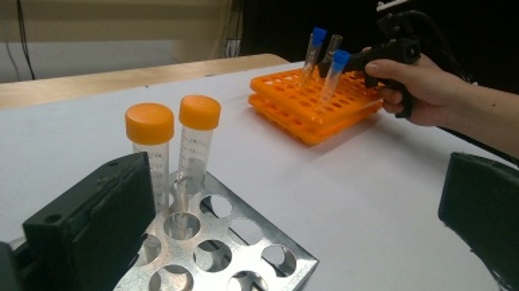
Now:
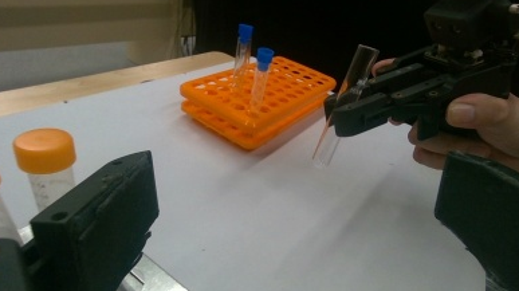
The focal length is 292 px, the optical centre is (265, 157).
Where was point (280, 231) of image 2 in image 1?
[343, 220]
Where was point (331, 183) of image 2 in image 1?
[388, 183]
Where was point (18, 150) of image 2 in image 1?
[186, 108]
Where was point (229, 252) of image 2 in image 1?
[299, 232]
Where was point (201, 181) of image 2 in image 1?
[269, 168]
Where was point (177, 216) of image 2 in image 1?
[251, 195]
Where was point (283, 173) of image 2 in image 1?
[342, 170]
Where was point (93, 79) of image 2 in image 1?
[163, 70]
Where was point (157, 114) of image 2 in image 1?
[225, 105]
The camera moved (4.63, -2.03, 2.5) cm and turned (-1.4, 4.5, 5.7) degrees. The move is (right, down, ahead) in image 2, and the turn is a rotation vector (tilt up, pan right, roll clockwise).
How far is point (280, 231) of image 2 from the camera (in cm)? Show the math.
Same point in image 1: (343, 220)
Lens distortion: small
Corrected for the turn = (343, 220) rotated by (1.4, -4.5, -5.7) degrees = (324, 205)
Parallax in x = 324 - 280 = 44 px
Pixels from centre = 324 - 265 = 59 px
Depth = (focal length * move right - pixels from centre * move ahead) / parallax = (292 * 4.63 - 59 * 2.5) / 44 = (1351.96 - 147.5) / 44 = 1204.46 / 44 = 27.4 cm
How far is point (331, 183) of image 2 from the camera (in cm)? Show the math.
Same point in image 1: (388, 183)
Lens distortion: small
Corrected for the turn = (388, 183) rotated by (1.4, -4.5, -5.7) degrees = (363, 164)
Parallax in x = 363 - 331 = 32 px
Pixels from centre = 363 - 265 = 98 px
Depth = (focal length * move right - pixels from centre * move ahead) / parallax = (292 * 4.63 - 98 * 2.5) / 32 = (1351.96 - 245) / 32 = 1106.96 / 32 = 34.6 cm
